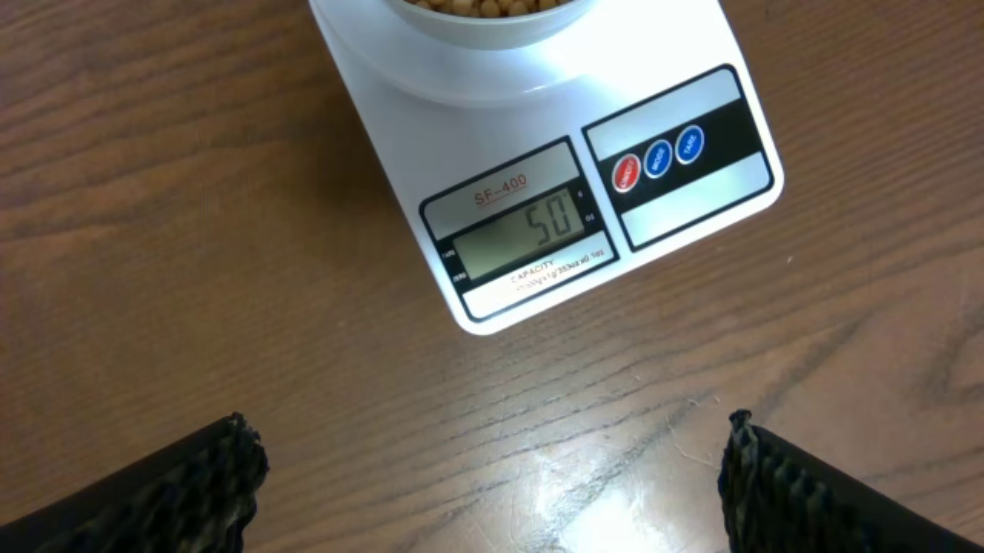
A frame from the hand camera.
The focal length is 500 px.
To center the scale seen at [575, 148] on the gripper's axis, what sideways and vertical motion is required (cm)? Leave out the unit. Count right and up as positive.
+3.3, +3.0
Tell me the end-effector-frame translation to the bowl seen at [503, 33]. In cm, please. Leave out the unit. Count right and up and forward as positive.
+0.3, +7.2, +9.7
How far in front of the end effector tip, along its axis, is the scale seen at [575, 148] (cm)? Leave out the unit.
13.4
